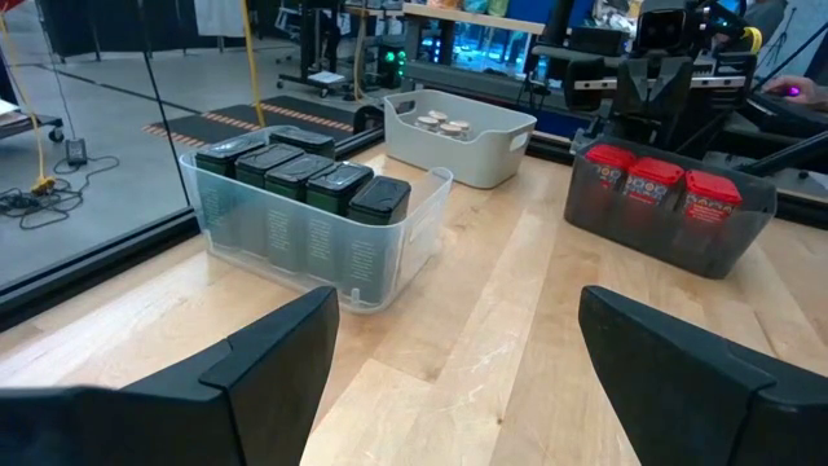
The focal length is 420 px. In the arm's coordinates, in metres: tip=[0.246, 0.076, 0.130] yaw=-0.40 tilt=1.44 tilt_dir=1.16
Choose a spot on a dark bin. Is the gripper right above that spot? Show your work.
Dark bin: pixel (725, 240)
Going straight down, the gripper lands: below the image
Gap right in the image ≈ 0.304 m
Gap up in the image ≈ 0.273 m
Image right, in the arm's axes = (cos(yaw), sin(yaw)) = (cos(-0.40), sin(-0.40)) = (0.921, -0.389)
Image up, in the arm's axes = (-sin(yaw), cos(yaw)) = (0.389, 0.921)
Move = gap right × image right + gap up × image up = 0.304 × (0.921, -0.389) + 0.273 × (0.389, 0.921) = (0.386, 0.133) m
Target = tip + move = (0.246, 0.076) + (0.386, 0.133) = (0.632, 0.209) m
Distance to move = √(0.386² + 0.133²) = 0.408 m
Lined up (within 0.02 m)? 0.408 ≥ 0.02, so no
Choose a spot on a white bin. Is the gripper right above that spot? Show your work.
White bin: pixel (498, 148)
Going straight down, the gripper lands: below the image
Gap right in the image ≈ 0.099 m
Gap up in the image ≈ 0.432 m
Image right, in the arm's axes = (cos(yaw), sin(yaw)) = (cos(-0.40), sin(-0.40)) = (0.921, -0.389)
Image up, in the arm's axes = (-sin(yaw), cos(yaw)) = (0.389, 0.921)
Move = gap right × image right + gap up × image up = 0.099 × (0.921, -0.389) + 0.432 × (0.389, 0.921) = (0.259, 0.359) m
Target = tip + move = (0.246, 0.076) + (0.259, 0.359) = (0.505, 0.435) m
Distance to move = √(0.259² + 0.359²) = 0.443 m
Lined up (within 0.02 m)? 0.443 ≥ 0.02, so no
